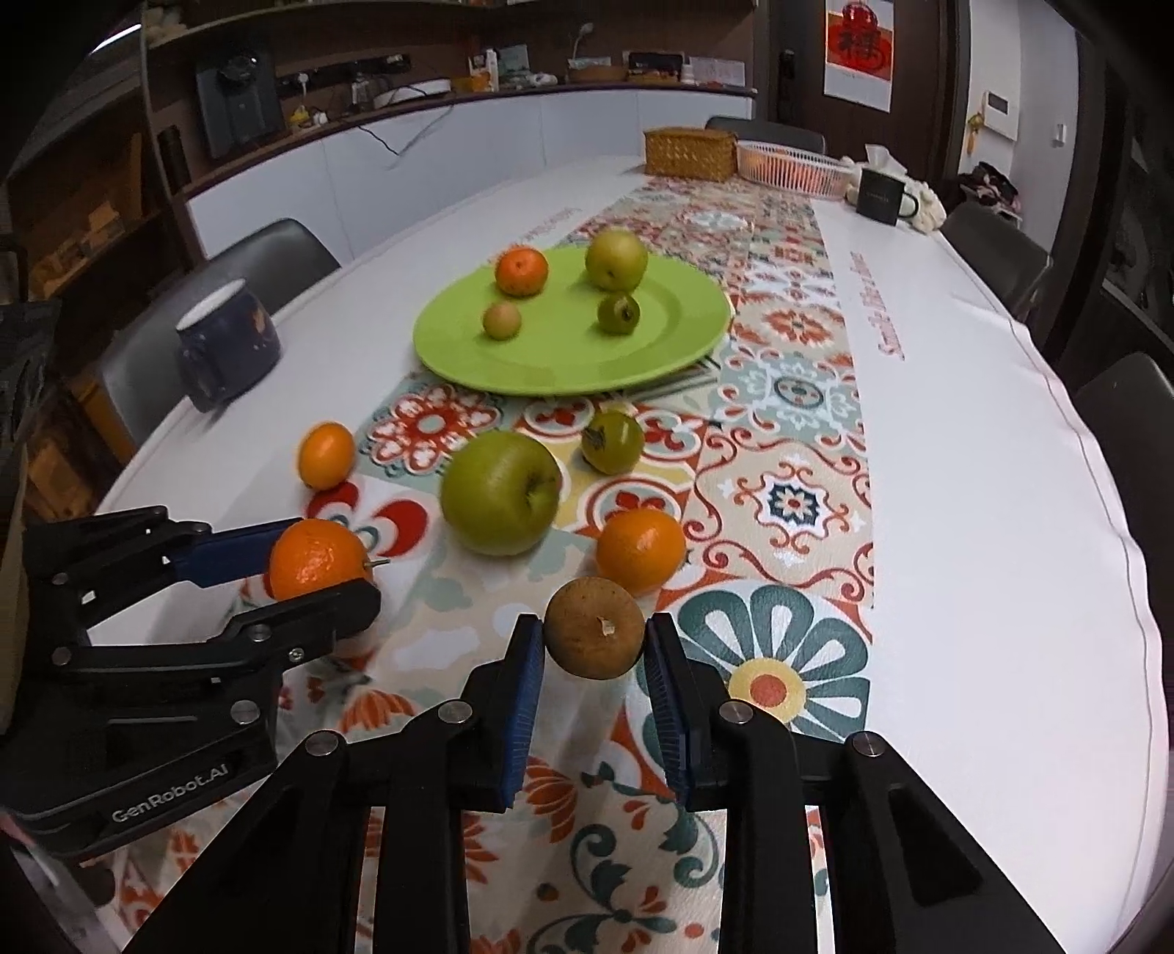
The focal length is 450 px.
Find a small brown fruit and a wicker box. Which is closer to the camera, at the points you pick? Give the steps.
Small brown fruit: at (593, 627), depth ≈ 11.1 cm
Wicker box: at (674, 150), depth ≈ 64.2 cm
Compare the depths: 11.1 < 64.2
Closer to the camera: small brown fruit
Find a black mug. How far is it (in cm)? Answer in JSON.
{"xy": [882, 194], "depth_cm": 53.1}
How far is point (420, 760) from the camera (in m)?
0.064
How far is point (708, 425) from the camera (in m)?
0.233
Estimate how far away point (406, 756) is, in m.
0.064
